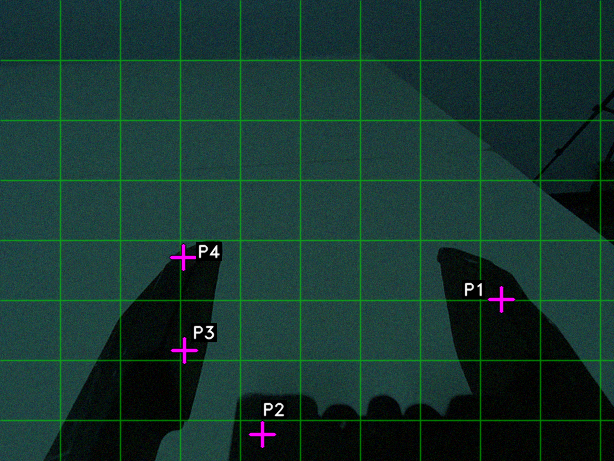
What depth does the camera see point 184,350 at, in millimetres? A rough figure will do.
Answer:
It's about 79 millimeters away.
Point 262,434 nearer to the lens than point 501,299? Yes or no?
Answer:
yes
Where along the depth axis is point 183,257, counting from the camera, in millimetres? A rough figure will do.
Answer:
Maybe 94 millimeters.
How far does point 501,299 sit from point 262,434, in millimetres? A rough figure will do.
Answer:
Close to 63 millimeters.
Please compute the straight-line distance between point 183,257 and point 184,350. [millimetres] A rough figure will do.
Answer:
Approximately 24 millimeters.
